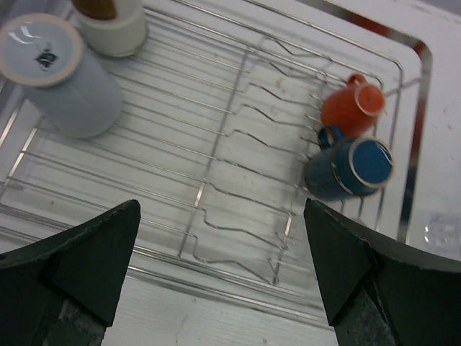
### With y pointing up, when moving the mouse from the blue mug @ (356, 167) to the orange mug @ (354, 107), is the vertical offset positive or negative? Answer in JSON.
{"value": "positive"}

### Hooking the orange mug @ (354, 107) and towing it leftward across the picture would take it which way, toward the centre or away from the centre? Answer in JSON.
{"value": "toward the centre"}

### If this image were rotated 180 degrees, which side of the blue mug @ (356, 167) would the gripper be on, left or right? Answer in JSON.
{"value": "right"}

